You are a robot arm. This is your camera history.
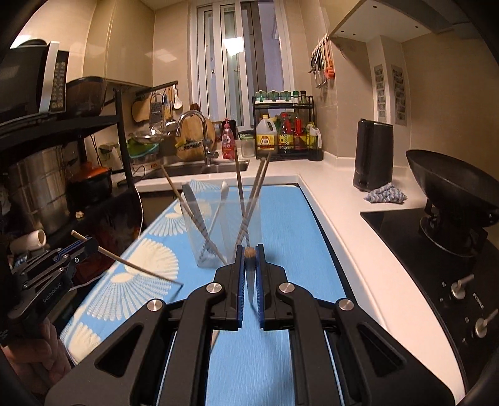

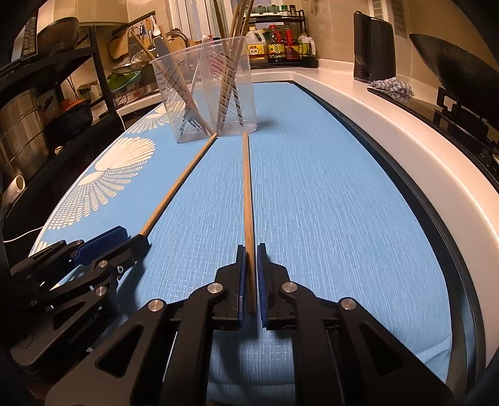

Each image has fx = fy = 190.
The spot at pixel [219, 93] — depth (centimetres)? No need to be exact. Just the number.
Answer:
25
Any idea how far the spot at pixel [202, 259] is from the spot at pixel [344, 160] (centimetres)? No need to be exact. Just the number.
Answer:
19
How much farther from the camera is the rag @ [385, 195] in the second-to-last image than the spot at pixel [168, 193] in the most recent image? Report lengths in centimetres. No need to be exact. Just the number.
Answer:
29
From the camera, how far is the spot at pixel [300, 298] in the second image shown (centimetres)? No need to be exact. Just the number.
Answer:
7
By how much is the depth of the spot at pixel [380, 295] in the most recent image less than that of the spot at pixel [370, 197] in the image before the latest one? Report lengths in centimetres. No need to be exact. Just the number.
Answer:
41
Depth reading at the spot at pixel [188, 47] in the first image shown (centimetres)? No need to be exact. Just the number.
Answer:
105
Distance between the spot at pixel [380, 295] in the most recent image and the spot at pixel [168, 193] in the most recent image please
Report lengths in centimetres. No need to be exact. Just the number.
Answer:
21
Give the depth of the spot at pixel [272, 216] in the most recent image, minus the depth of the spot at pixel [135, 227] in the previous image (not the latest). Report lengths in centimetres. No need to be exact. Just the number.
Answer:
-78
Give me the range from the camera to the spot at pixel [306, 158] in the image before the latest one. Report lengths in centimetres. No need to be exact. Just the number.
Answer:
113
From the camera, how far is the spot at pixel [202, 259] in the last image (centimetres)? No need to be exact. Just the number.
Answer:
13
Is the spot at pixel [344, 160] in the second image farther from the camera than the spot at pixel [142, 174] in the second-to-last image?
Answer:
Nope.
